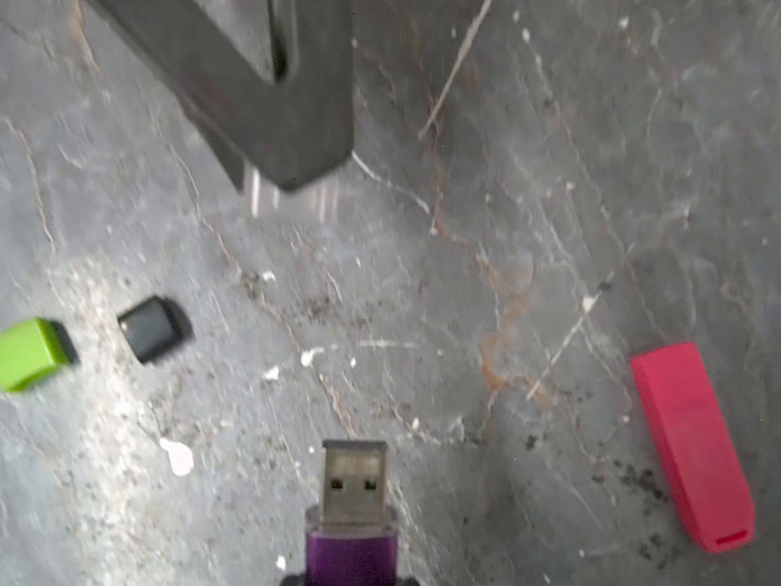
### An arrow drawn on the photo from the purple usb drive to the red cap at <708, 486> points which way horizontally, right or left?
Right

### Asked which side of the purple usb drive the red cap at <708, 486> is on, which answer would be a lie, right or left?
Left

